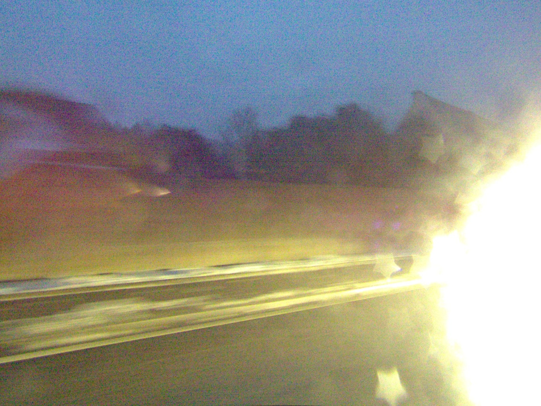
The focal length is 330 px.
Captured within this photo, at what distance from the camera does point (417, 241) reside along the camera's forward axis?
395 inches

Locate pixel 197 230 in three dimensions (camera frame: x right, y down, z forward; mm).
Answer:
(-1434, 520, 6709)

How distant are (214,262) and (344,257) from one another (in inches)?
123

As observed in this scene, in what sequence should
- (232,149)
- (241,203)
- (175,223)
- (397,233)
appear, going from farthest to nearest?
(232,149), (397,233), (241,203), (175,223)

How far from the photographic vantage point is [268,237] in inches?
292

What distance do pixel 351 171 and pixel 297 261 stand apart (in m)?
3.24

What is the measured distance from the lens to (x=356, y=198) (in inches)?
337

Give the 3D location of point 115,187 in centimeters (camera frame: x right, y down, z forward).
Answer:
(-272, -26, 599)

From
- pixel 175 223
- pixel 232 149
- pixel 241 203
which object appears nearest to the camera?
pixel 175 223

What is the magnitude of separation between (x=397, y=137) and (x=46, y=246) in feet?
52.4

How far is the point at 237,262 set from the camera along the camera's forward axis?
23.2ft

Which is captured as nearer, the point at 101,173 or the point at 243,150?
the point at 101,173

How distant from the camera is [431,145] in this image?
16.2 metres

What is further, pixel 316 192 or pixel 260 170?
pixel 260 170

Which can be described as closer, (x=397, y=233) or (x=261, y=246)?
(x=261, y=246)

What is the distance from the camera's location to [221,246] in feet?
22.8

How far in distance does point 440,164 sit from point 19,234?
1655 cm

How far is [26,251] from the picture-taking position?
5480 mm

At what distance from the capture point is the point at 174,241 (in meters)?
6.52

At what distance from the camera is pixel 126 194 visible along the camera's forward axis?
608cm

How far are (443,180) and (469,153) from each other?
9475 mm

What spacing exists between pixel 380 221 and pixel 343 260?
215 centimetres

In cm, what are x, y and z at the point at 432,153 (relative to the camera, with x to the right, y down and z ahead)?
(788, -231, 1577)
